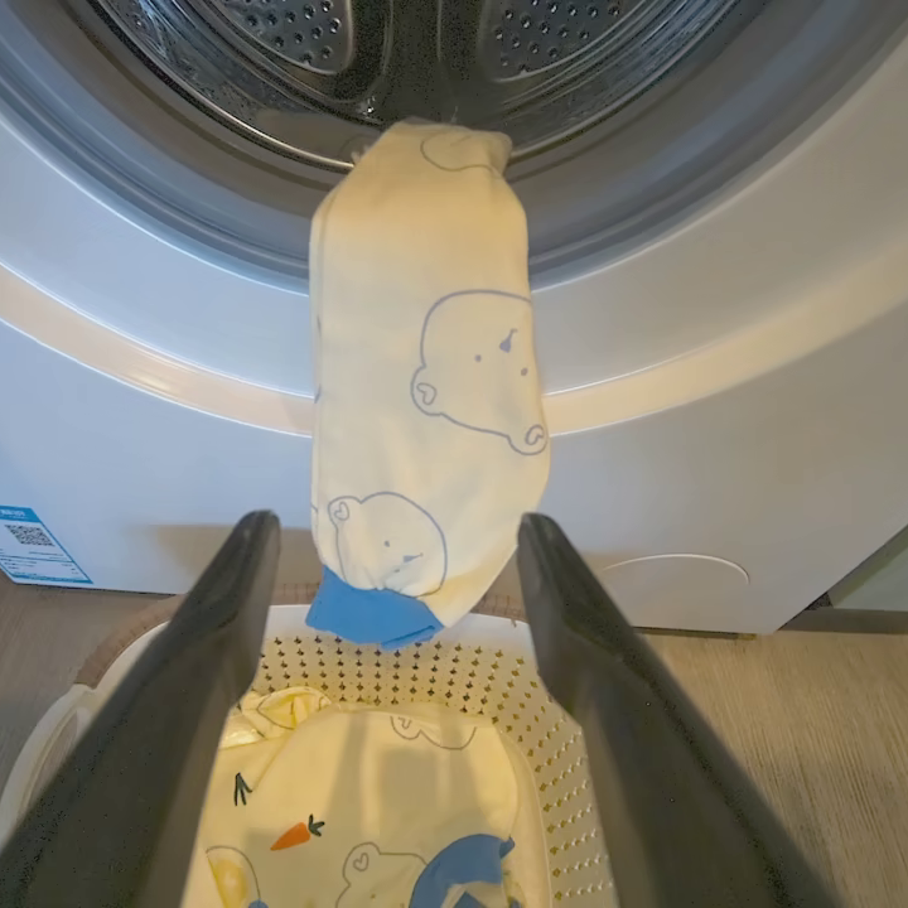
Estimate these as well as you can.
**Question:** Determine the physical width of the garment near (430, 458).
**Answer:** About 9.3 cm, judging by the image.

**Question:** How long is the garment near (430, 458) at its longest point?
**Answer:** About 23.5 cm.

